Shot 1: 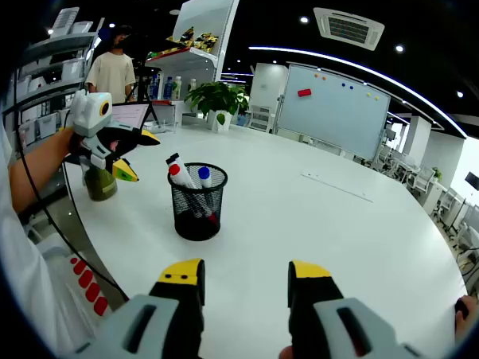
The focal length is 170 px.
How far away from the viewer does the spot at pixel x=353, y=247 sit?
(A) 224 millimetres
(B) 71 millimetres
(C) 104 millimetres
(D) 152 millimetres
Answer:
(A)
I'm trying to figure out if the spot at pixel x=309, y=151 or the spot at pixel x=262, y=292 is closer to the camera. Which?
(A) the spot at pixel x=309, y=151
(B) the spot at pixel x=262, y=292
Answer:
(B)
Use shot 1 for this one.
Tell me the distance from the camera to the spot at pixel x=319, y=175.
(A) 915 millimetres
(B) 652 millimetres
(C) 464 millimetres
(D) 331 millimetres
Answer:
(C)
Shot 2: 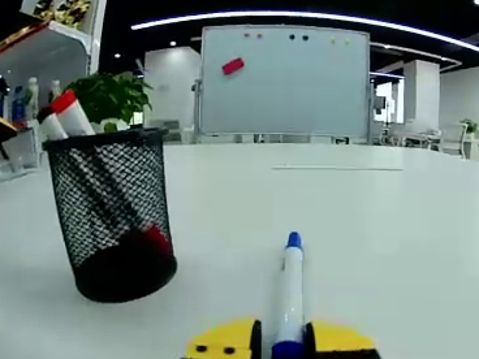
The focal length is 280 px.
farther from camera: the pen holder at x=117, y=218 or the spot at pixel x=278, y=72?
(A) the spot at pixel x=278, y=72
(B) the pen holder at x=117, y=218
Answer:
(A)
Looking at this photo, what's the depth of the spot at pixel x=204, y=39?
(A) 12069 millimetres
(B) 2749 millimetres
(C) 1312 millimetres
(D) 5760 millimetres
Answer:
(C)
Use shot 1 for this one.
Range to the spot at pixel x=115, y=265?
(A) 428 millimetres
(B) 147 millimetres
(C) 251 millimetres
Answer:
(B)
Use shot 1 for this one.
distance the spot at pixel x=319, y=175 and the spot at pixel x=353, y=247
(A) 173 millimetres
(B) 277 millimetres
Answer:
(B)
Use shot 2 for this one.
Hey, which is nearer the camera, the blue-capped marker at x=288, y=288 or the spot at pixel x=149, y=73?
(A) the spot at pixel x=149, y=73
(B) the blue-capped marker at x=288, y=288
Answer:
(B)
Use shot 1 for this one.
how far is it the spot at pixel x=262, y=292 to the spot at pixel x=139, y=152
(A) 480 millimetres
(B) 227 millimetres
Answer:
(A)
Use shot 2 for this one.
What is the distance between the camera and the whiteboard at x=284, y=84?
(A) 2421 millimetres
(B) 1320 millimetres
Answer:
(B)
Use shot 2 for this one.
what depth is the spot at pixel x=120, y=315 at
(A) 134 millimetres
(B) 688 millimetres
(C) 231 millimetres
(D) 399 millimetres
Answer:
(A)
